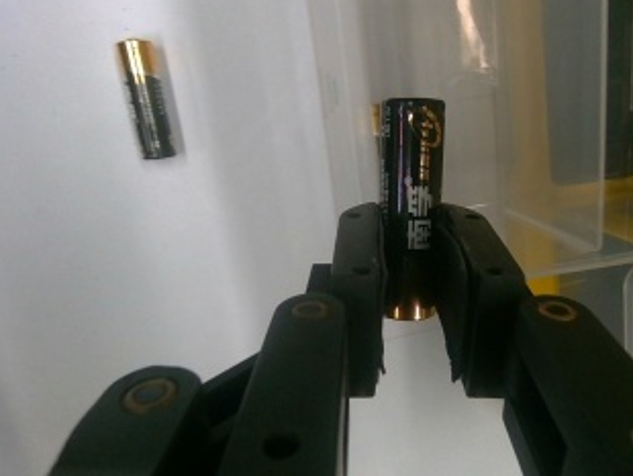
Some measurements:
please estimate depth for the black-and-gold battery seen at (133, 50)
A: 0.181 metres
B: 0.261 metres
C: 0.126 metres
D: 0.088 metres
A
Give me the width of the black-and-gold battery seen at (133, 50), please. Give it in metres.
0.013 metres.
What's your best estimate of how long the black-and-gold battery seen at (133, 50) is?
A: 0.048 metres
B: 0.112 metres
C: 0.074 metres
D: 0.032 metres
A
Checking: how far is the black AA battery seen at (411, 133) from my camera right now?
A: 0.021 metres
B: 0.046 metres
C: 0.101 metres
C
